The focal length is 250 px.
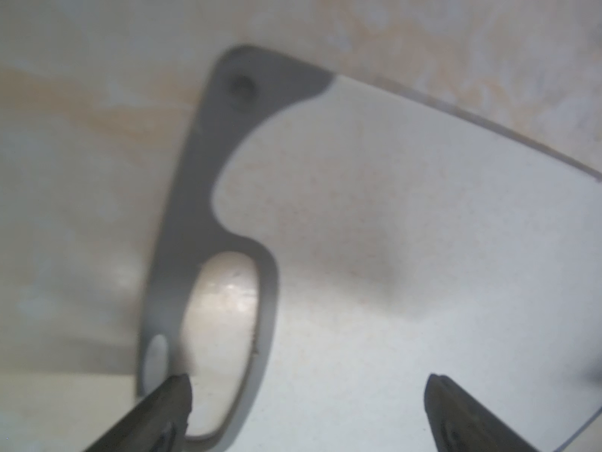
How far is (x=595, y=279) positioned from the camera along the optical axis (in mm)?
137

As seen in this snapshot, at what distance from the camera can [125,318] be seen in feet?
0.26

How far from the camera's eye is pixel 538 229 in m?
0.11

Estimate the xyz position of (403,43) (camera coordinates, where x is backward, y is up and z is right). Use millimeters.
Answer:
(-72, 47, 29)

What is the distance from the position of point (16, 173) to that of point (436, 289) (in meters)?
0.14

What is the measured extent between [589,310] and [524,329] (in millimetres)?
48

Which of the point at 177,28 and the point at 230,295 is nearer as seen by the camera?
the point at 177,28

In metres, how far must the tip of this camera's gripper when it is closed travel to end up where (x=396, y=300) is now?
0.05

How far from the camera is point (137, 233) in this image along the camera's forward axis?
0.07 metres

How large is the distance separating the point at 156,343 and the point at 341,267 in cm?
6.9

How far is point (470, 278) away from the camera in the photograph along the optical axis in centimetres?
11.2

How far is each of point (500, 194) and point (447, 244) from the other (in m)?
0.03

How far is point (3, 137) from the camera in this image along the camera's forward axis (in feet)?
0.19

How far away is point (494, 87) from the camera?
84 mm

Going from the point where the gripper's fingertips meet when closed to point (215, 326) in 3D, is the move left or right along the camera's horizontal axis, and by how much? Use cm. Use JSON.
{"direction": "left", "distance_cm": 2.9}

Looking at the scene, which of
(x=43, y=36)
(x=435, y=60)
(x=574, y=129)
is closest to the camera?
(x=43, y=36)

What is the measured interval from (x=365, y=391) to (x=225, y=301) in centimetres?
8.5

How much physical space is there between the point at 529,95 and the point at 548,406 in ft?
0.72

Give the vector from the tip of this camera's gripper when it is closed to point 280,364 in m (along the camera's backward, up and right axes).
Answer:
(-0.009, 0.000, -0.008)

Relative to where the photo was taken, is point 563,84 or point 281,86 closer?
point 281,86

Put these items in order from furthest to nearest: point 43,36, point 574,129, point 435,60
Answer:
point 574,129, point 435,60, point 43,36

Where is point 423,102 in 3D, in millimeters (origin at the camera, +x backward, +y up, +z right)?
(-79, 35, 37)

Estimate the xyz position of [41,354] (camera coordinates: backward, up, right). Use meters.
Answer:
(-0.076, -0.038, -0.081)

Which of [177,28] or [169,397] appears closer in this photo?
[177,28]

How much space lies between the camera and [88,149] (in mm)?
62

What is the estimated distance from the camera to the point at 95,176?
0.211 ft

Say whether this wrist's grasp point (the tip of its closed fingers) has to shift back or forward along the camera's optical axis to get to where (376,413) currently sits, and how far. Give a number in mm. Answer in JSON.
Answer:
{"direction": "forward", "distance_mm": 38}
